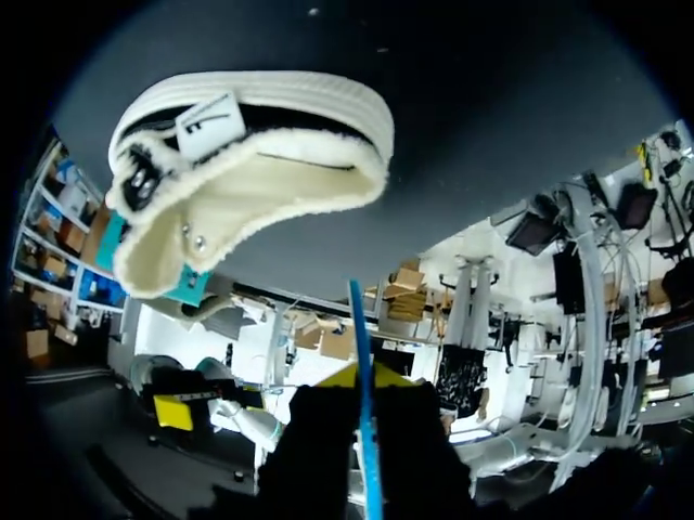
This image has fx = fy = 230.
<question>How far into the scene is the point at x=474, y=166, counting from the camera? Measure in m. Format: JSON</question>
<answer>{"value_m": 0.132}</answer>
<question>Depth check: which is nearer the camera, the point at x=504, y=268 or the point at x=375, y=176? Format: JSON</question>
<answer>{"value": "point at x=375, y=176"}</answer>
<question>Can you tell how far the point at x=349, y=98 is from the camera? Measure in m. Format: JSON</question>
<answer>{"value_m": 0.087}</answer>
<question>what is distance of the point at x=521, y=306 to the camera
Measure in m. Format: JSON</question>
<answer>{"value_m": 2.859}</answer>
